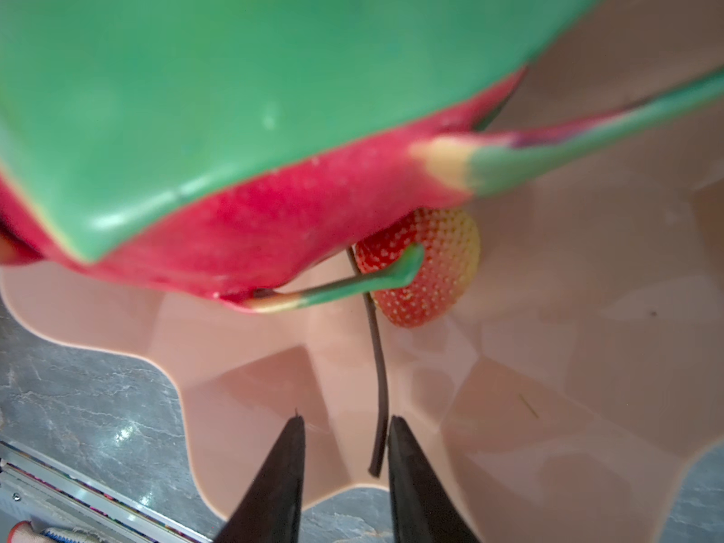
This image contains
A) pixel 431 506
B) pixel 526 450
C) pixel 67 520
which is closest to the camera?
pixel 431 506

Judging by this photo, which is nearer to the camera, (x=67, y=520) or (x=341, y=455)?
(x=341, y=455)

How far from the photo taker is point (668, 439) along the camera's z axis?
78mm

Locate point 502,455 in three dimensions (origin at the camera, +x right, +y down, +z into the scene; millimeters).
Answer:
(42, 52, 96)

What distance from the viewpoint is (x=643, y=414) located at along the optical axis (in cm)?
8.2

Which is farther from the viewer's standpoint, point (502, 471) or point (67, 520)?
point (67, 520)

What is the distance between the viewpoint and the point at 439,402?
115mm

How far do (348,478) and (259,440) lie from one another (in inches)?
1.40

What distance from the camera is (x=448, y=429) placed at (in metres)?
0.108

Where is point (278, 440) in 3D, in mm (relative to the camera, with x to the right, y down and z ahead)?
(-22, 42, 81)

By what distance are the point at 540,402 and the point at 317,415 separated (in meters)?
0.077

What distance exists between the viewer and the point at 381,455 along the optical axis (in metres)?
0.108

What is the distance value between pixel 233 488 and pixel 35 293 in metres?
0.094

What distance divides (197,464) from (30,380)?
0.263m

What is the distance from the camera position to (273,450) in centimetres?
7.7

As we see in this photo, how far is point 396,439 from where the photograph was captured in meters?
0.085

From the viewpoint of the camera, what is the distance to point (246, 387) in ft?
0.389
